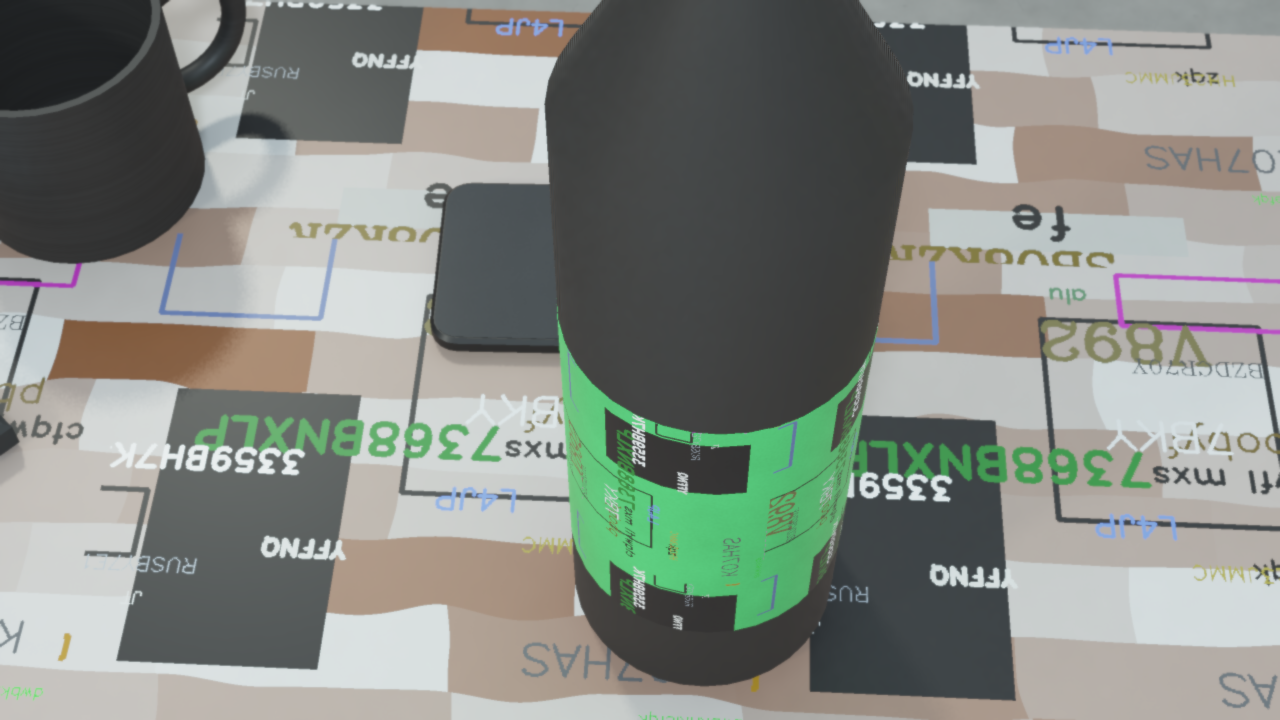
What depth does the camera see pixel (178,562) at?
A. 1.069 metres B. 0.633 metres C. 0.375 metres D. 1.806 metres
B. 0.633 metres
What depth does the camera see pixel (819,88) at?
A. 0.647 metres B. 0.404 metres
B. 0.404 metres
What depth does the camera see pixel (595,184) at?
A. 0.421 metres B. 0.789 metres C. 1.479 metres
A. 0.421 metres
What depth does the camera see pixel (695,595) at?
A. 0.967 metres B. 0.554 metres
B. 0.554 metres
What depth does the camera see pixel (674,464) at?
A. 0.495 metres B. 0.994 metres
A. 0.495 metres
